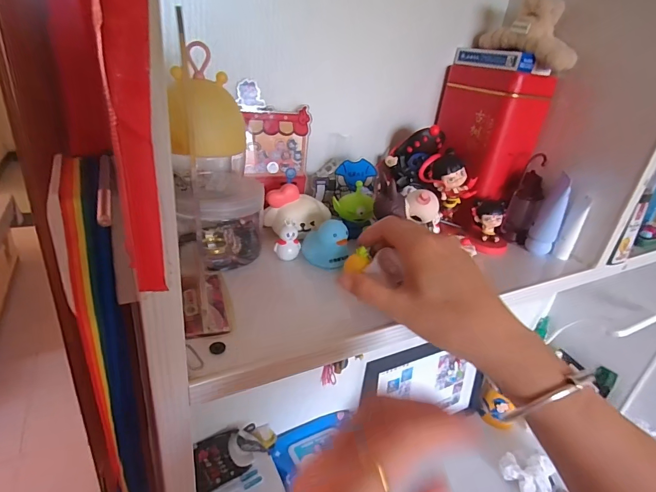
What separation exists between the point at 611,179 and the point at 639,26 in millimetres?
144

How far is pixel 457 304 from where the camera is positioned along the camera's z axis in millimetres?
253

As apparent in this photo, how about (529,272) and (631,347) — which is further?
(631,347)

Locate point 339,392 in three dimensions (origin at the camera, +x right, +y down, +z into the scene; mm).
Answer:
(20, 261, 683)

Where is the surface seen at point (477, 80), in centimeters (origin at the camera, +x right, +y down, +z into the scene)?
(17.1, -19.0, 43.8)

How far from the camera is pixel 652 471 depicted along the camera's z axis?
0.21 metres

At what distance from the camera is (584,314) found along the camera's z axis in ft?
2.88

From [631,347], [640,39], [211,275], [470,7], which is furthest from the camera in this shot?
[631,347]

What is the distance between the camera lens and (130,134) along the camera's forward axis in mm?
144

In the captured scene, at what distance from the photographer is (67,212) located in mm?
230

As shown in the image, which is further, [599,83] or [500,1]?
[500,1]

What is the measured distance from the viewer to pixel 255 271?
33.7 centimetres

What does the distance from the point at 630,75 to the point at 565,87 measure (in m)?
0.06

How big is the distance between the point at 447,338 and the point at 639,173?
29.0 centimetres

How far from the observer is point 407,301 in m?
0.27

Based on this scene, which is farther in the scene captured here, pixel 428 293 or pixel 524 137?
pixel 524 137

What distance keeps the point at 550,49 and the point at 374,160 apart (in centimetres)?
21.5

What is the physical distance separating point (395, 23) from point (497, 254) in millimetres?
296

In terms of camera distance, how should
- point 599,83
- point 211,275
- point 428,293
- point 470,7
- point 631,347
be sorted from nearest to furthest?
1. point 428,293
2. point 211,275
3. point 599,83
4. point 470,7
5. point 631,347

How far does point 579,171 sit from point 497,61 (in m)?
0.15

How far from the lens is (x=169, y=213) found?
16.8cm

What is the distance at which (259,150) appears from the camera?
1.294 feet

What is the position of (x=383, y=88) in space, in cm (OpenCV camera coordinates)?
(6.9, -19.5, 47.6)
